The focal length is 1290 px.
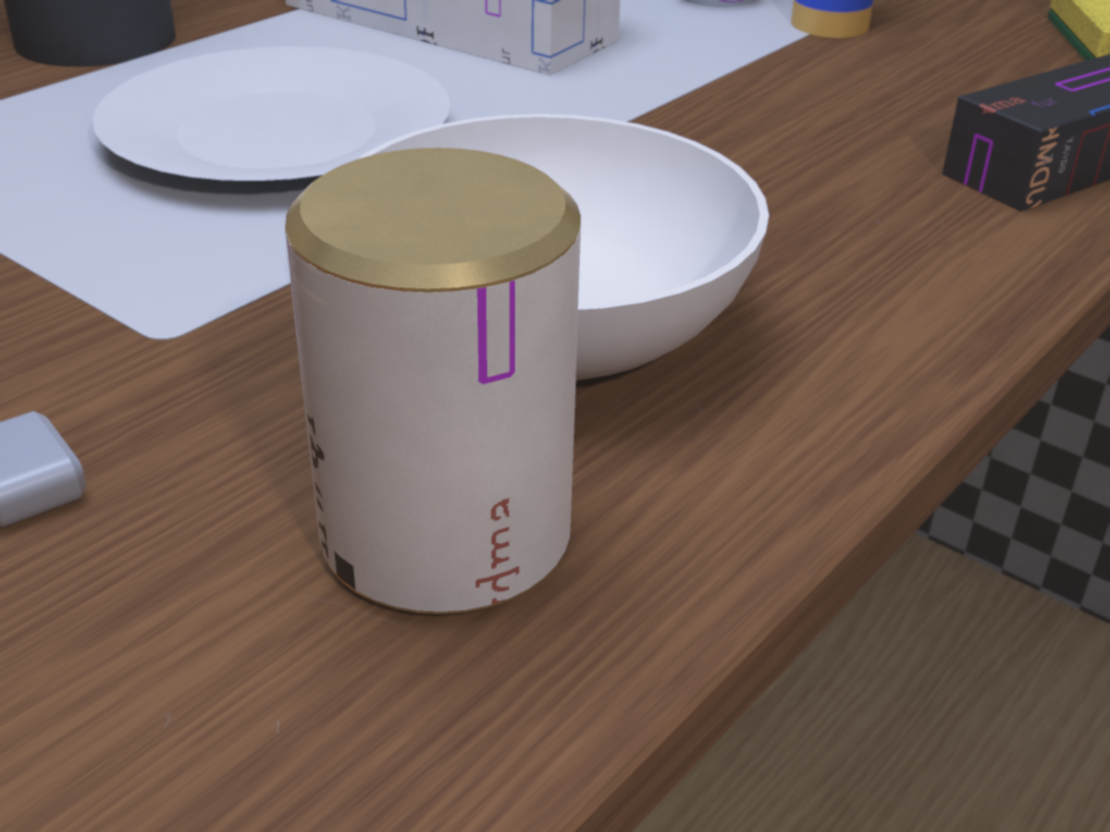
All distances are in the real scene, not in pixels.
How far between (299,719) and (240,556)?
0.067m

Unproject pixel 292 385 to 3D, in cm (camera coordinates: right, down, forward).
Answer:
(-9.2, -1.1, 44.9)

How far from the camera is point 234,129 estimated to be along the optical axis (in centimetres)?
61.8

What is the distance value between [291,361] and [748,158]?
0.263 m

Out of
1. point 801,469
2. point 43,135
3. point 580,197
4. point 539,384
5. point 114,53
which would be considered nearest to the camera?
point 539,384

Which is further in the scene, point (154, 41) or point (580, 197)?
point (154, 41)

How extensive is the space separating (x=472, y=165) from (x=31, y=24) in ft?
1.489

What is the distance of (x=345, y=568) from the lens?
357 mm

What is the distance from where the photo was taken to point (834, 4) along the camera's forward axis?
2.448 ft

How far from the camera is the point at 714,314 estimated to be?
42.9 centimetres

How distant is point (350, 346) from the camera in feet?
1.011

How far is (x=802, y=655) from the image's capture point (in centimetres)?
158.6

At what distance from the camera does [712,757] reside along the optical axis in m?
1.454

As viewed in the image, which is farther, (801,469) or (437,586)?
(801,469)

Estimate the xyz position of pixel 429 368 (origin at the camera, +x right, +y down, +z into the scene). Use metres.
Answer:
(-0.030, -0.011, 0.306)

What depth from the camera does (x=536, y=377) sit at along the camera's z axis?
32.1 cm

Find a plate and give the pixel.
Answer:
(266, 112)

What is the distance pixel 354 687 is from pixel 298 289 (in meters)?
0.104
